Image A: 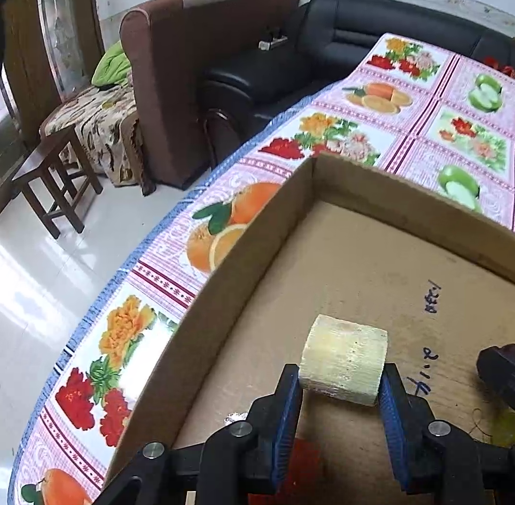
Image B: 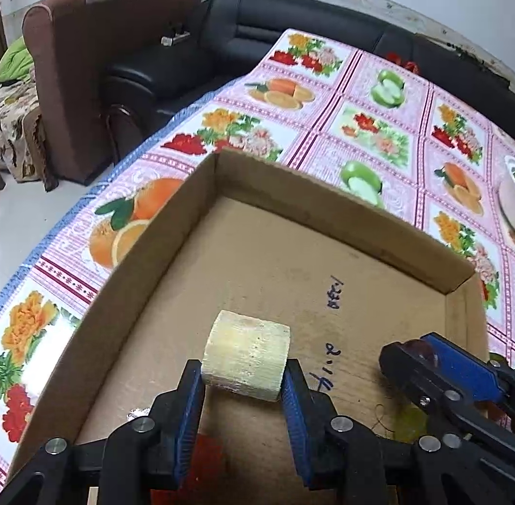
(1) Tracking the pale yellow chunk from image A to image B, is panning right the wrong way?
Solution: yes
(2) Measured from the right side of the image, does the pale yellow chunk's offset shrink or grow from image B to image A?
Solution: shrink
